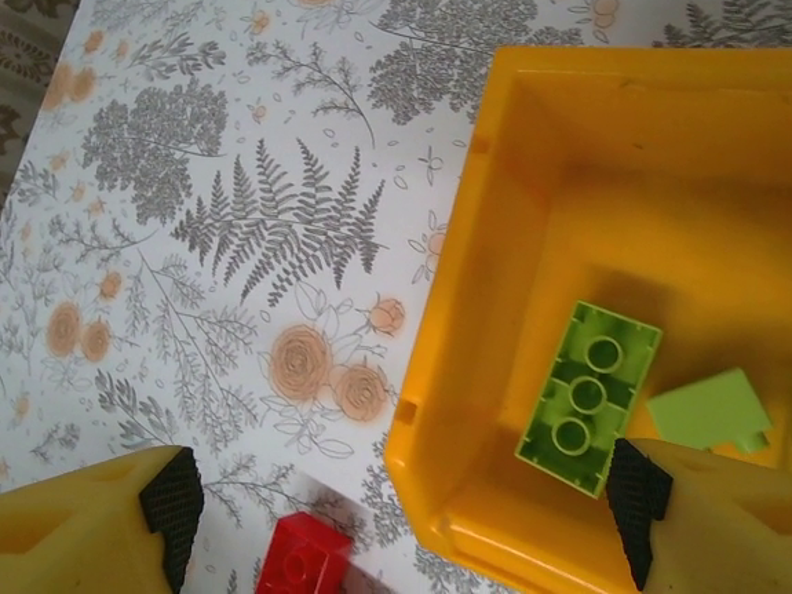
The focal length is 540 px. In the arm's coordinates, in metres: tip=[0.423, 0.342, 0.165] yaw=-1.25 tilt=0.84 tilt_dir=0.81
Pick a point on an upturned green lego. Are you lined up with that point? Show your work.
Upturned green lego: at (590, 397)
Going straight down, the gripper lands at: (555, 439)
Gap right in the picture ≈ 0.013 m
Gap up in the picture ≈ 0.015 m
Picture right, in the arm's axes = (cos(yaw), sin(yaw)) = (cos(-1.25), sin(-1.25)) = (0.315, -0.949)
Picture up, in the arm's axes = (-sin(yaw), cos(yaw)) = (0.949, 0.315)
Move = gap right * picture right + gap up * picture up = 0.013 * (0.315, -0.949) + 0.015 * (0.949, 0.315) = (0.018, -0.008) m
Goal = tip + move = (0.423, 0.342) + (0.018, -0.008) = (0.441, 0.334) m
Length of the move = sqrt(0.018^2 + (-0.008)^2) = 0.01970 m
Lined up (within 0.02 m)? 0.01970 < 0.02, so yes
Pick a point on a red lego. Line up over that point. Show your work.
Red lego: at (305, 560)
Going straight down, the gripper lands at: (555, 439)
Gap right in the picture ≈ -0.116 m
Gap up in the picture ≈ -0.052 m
Picture right, in the arm's axes = (cos(yaw), sin(yaw)) = (cos(-1.25), sin(-1.25)) = (0.315, -0.949)
Picture up, in the arm's axes = (-sin(yaw), cos(yaw)) = (0.949, 0.315)
Move = gap right * picture right + gap up * picture up = -0.116 * (0.315, -0.949) + (-0.052) * (0.949, 0.315) = (-0.086, 0.094) m
Goal = tip + move = (0.423, 0.342) + (-0.086, 0.094) = (0.337, 0.436) m
Length of the move = sqrt((-0.086)^2 + 0.094^2) = 0.127 m
Already lined up (within 0.02 m)? 0.127 >= 0.02, so no
